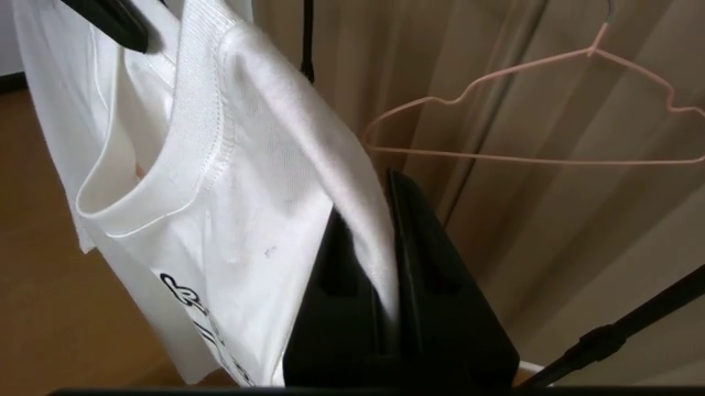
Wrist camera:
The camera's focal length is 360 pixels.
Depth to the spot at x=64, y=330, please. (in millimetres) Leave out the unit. 991
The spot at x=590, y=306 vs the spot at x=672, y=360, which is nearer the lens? spot at x=672, y=360
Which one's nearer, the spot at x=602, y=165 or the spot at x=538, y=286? spot at x=602, y=165
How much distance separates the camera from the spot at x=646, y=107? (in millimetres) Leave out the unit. 607
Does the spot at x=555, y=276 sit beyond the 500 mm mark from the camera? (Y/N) Y.
